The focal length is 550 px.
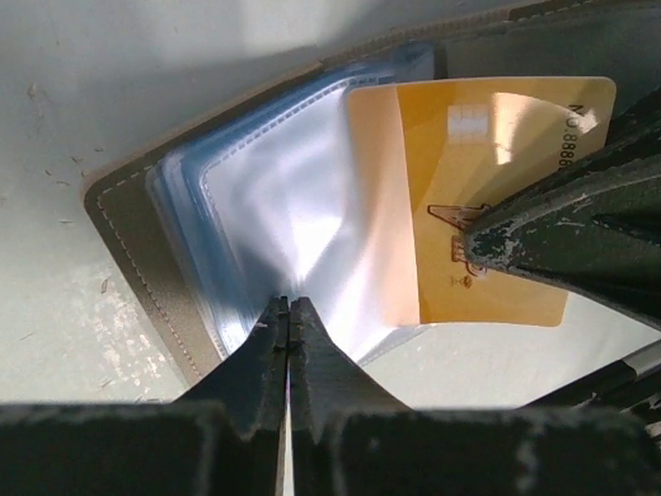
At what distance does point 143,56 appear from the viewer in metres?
0.102

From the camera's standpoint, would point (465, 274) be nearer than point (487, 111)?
No

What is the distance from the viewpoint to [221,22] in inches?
4.14

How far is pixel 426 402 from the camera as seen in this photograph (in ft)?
0.766

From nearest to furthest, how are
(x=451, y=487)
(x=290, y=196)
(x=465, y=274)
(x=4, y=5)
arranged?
1. (x=451, y=487)
2. (x=4, y=5)
3. (x=290, y=196)
4. (x=465, y=274)

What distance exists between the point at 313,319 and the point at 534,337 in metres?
0.150

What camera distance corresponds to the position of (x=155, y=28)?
0.100 m

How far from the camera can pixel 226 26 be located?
0.106m

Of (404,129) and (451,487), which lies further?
(404,129)

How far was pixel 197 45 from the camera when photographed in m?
0.105

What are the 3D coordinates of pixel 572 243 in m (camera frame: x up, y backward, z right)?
(0.001, -0.129, 0.055)

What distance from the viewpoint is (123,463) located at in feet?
0.104

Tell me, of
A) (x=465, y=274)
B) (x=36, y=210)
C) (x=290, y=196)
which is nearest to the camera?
(x=36, y=210)

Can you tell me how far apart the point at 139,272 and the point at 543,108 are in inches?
3.88

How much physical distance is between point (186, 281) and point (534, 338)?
0.548ft

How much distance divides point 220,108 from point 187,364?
7.5 centimetres

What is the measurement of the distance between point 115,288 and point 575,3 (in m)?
0.129

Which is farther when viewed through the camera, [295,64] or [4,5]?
[295,64]

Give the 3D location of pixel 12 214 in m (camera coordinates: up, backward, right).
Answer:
(0.007, -0.107, -0.065)

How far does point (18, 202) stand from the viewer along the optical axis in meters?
0.107

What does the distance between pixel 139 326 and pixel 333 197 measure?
6.0 cm

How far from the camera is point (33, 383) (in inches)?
5.30

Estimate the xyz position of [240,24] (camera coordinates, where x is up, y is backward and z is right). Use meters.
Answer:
(0.044, -0.107, -0.018)
